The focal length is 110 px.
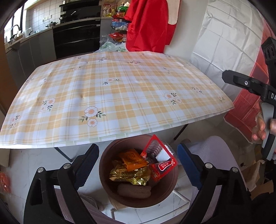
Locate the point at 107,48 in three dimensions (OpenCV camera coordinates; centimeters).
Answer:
(-35.6, -77.8, 105.4)

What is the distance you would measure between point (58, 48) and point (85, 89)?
191.6 centimetres

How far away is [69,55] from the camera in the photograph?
1473 millimetres

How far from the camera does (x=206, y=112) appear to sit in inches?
13.79

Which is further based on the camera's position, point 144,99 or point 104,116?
point 144,99

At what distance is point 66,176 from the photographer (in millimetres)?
53

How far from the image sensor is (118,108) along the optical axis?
29.4cm

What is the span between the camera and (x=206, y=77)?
595mm

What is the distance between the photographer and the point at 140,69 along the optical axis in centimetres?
46.6

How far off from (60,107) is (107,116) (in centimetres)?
15.7

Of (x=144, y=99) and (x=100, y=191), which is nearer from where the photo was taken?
(x=144, y=99)

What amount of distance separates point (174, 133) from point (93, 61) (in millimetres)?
785

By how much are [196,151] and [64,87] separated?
574mm

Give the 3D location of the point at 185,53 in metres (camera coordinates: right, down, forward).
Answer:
(0.415, -0.534, 0.743)

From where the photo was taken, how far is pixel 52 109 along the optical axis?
25.2 cm

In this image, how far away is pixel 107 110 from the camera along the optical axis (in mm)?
282

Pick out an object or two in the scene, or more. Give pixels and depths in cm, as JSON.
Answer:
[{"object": "bin", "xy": [107, 186], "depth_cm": 24.7}]

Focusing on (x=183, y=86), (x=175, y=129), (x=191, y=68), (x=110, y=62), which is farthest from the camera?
(x=175, y=129)
